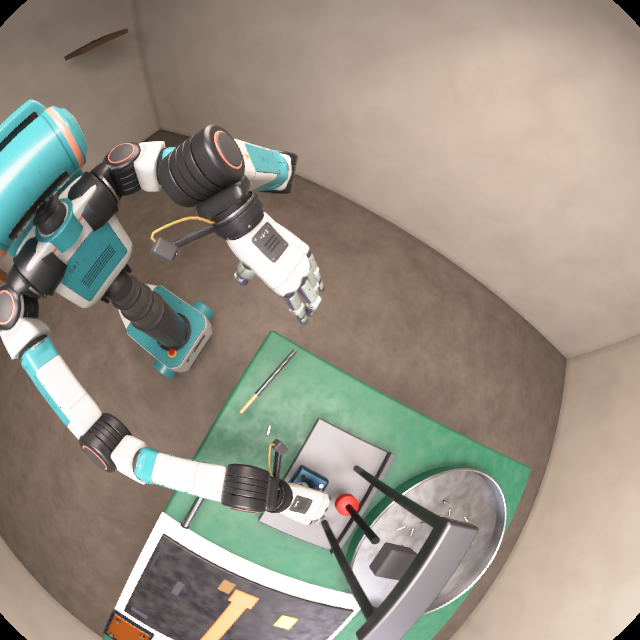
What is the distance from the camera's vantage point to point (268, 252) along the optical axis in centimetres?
28.6

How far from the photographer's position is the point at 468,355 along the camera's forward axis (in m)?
1.602

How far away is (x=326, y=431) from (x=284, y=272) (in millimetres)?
449

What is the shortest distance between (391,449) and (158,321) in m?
0.892

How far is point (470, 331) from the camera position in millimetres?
1666

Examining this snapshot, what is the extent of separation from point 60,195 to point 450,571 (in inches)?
34.24

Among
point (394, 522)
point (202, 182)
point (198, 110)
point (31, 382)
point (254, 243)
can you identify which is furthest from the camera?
point (198, 110)

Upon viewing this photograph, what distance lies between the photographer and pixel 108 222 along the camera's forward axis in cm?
41.4

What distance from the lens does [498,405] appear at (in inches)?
59.86

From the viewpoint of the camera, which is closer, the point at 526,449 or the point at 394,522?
the point at 394,522

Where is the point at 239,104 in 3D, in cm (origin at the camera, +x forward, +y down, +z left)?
(142.3, -161.1, 60.2)

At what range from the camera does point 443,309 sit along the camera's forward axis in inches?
66.16

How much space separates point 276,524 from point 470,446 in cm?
60.7

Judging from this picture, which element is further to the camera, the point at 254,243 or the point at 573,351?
the point at 573,351

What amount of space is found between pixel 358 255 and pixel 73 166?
5.324ft

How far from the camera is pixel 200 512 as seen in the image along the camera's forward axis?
0.492m

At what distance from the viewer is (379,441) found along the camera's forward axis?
62.8 cm

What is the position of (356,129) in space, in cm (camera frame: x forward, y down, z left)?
(130.5, -117.4, -22.5)

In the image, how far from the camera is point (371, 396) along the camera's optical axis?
664mm

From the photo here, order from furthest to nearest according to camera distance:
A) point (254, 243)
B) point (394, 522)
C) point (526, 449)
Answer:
point (526, 449), point (394, 522), point (254, 243)

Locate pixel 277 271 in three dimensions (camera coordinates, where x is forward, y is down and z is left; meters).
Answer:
(0.295, -0.056, 0.049)

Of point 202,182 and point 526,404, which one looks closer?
point 202,182

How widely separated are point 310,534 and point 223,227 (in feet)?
2.267
